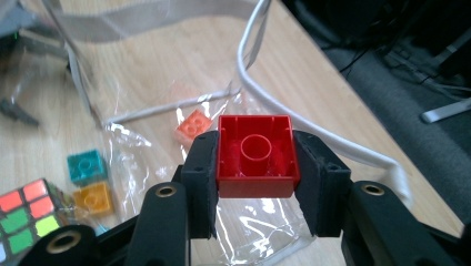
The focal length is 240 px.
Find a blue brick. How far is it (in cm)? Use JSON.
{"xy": [87, 169], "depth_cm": 27.4}
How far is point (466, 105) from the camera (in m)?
1.458
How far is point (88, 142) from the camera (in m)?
0.305
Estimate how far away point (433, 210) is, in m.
0.351
